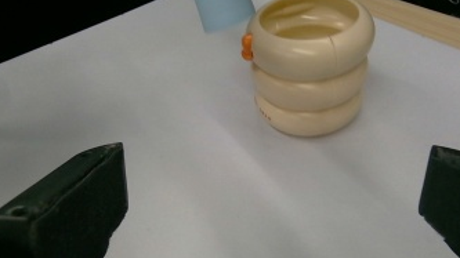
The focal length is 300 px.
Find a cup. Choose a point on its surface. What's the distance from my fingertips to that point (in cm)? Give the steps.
Where the fingertips would meet: at (266, 147), depth ~ 11.2 cm
Cup: at (310, 61), depth ~ 21.5 cm
Ahead = object depth - fingertip depth = 21.5 - 11.2 = 10.3 cm
Right of the fingertips ~ 3.9 cm
Down from the fingertips ~ -5.5 cm
Distance = sqrt(ahead**2 + right**2 + down**2) = sqrt(10.3**2 + 3.9**2 + (-5.5)**2) = 12.3 cm
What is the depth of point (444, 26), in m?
0.397
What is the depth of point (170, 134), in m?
0.311
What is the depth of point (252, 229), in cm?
23.0
